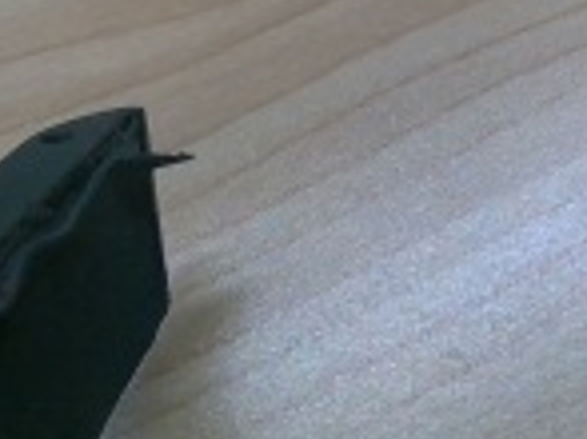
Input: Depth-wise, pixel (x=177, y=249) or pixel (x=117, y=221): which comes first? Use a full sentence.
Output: Of pixel (x=177, y=249) and pixel (x=117, y=221), the one in front from the camera's view is pixel (x=117, y=221).
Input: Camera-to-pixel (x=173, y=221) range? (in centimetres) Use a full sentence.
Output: The estimated depth of pixel (x=173, y=221) from the camera is 12.2 cm.
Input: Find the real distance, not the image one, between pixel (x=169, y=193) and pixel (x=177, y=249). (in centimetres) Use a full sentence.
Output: The distance from pixel (x=169, y=193) to pixel (x=177, y=249) is 0.9 cm.
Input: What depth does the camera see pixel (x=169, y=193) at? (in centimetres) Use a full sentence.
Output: The distance from the camera to pixel (x=169, y=193) is 12.4 cm.
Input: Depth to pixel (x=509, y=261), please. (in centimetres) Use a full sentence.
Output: Judging by eye, pixel (x=509, y=261) is 11.5 cm from the camera.
